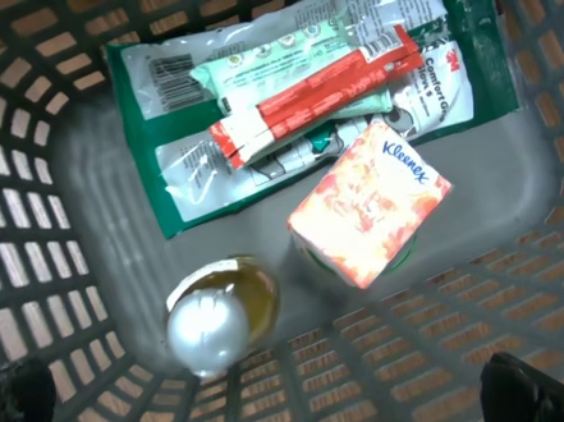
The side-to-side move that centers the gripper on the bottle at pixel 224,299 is 16 millimeters to the left.
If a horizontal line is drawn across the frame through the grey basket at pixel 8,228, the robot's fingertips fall below it.
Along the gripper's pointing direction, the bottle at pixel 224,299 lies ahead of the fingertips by 55 millimeters.
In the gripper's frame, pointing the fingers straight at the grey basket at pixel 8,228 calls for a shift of 147 millimeters to the left and 29 millimeters down.
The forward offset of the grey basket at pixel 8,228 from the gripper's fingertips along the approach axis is 138 millimeters.
